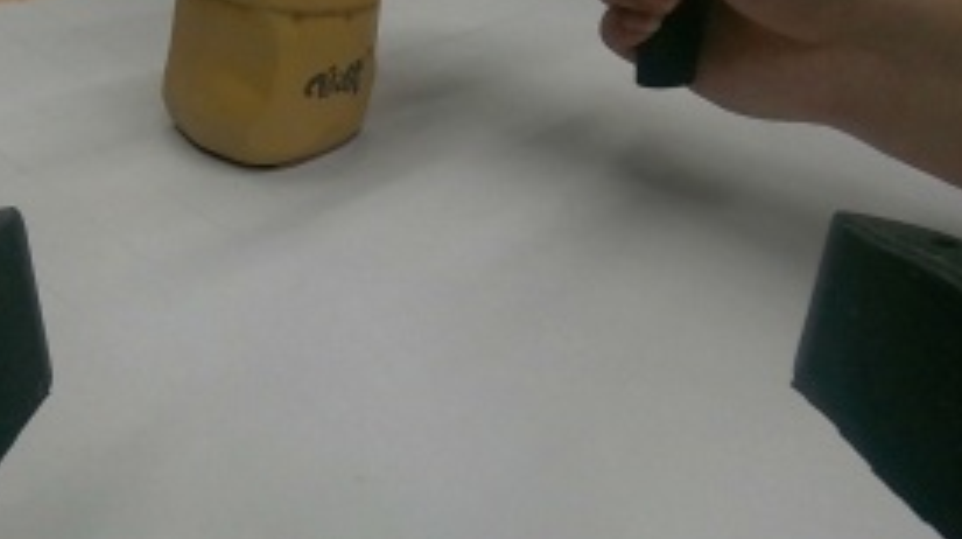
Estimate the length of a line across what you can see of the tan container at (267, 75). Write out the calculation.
True size ≈ 7.3 cm
Opposite edges: (174, 27), (372, 51)
Apparent size = √((372 - 174)² + (51 - 27)²) = 199 px
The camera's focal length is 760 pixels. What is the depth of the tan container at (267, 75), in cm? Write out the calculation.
Depth = focal length · true size / apparent size = 760 · 7.3 / 199 = 27.9 cm
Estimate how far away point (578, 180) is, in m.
0.327
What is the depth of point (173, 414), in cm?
18.7
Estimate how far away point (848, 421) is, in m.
0.080
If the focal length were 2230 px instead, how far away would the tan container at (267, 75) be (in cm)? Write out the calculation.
Depth = focal length · true size / apparent size = 2230 · 7.3 / 199 = 81.8 cm
